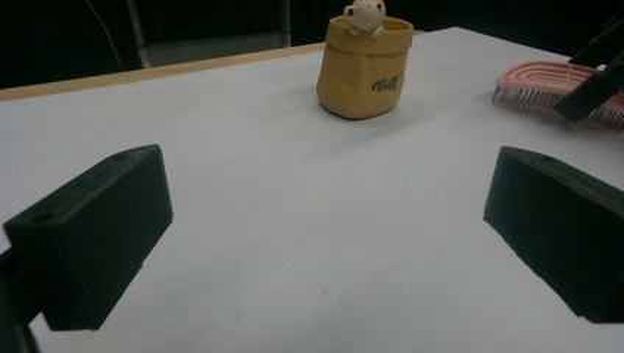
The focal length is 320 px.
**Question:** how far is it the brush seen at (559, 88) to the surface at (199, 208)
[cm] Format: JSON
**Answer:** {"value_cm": 33.2}

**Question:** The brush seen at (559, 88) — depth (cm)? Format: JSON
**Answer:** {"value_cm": 29.5}

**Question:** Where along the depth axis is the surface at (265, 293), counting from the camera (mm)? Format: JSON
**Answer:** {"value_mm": 152}

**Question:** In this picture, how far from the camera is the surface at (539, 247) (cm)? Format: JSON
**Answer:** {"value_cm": 7.4}

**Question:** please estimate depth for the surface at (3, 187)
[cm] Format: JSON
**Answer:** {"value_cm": 20.1}

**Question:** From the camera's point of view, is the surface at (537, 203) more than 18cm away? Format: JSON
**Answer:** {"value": false}

